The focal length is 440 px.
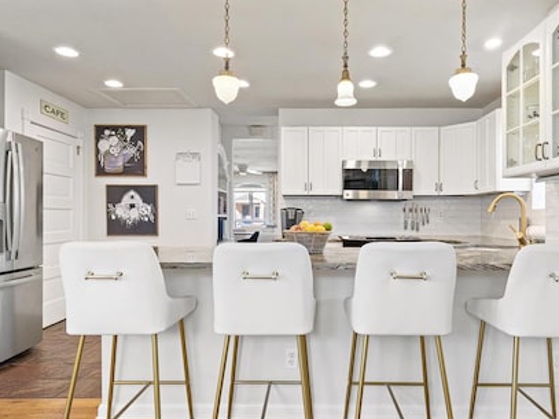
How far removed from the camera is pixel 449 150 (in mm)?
4662

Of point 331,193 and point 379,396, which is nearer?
point 379,396

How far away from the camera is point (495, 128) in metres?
4.03

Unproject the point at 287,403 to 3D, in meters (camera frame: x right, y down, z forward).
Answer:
(0.05, 1.03, 2.32)

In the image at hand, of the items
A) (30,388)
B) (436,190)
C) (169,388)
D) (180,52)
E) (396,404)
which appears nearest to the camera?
(396,404)

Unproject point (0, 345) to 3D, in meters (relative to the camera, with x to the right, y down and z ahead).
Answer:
(-2.02, 1.01, 3.51)

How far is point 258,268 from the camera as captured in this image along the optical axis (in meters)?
1.84

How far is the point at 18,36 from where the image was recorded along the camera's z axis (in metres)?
3.45

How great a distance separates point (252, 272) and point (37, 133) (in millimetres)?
3771

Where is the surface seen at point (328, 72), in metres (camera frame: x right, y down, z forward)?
(0.45, -1.21, 3.86)

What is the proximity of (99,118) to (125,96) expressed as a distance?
2.53ft

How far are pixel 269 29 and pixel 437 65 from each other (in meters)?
1.48

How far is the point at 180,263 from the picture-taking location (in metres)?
2.11

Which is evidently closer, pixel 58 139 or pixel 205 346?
pixel 205 346

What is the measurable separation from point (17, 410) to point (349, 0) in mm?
3053

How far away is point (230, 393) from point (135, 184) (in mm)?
3826

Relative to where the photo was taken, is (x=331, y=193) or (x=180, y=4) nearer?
(x=180, y=4)

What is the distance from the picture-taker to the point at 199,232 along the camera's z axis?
539 centimetres

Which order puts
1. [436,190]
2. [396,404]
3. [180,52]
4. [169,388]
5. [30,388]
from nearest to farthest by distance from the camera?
[396,404] → [169,388] → [30,388] → [180,52] → [436,190]

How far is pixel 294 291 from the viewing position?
183 cm

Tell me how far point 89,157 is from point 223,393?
4055 millimetres

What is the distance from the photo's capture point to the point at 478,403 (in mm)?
2192

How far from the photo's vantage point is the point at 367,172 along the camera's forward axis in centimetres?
477
